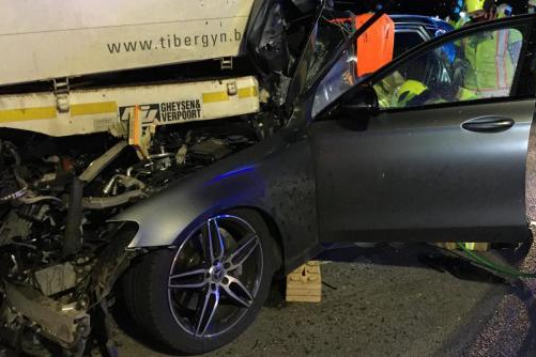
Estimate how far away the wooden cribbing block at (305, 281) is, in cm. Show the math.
Edge pixels: (309, 260), (309, 303)
Real span ≈ 25.5 cm
Span in pixels = 303 - 260 = 43 px
Focal length ≈ 530 px
Distance from the camera = focal length * real span / span in pixels = 530 * 25.5 / 43 = 314.3 cm
